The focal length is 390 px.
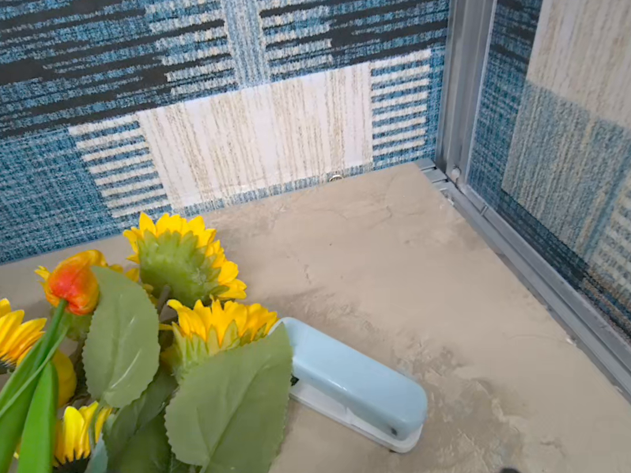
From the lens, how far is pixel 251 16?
1.307 ft

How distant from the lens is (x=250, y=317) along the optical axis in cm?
24.3

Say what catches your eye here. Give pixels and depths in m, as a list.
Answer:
- light blue stapler (352, 383): 0.224 m

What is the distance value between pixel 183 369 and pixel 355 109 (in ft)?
1.111

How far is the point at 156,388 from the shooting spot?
23.7 centimetres

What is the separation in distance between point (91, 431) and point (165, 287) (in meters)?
0.108

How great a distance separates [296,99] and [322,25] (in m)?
0.072

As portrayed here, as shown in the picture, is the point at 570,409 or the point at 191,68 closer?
the point at 570,409

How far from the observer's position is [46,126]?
1.317 feet

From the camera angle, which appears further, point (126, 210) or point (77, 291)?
point (126, 210)

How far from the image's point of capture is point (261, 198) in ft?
1.499

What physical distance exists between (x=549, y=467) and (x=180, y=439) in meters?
0.214

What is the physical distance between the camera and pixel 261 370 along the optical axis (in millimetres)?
228

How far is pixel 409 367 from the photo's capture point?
0.273 m

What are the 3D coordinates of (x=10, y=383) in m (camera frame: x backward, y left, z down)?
(-0.217, 0.178, 0.080)

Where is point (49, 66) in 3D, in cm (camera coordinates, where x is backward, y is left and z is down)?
(-37.9, 25.1, -14.8)

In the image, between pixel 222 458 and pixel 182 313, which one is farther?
pixel 182 313

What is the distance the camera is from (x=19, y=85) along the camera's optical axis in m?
0.380
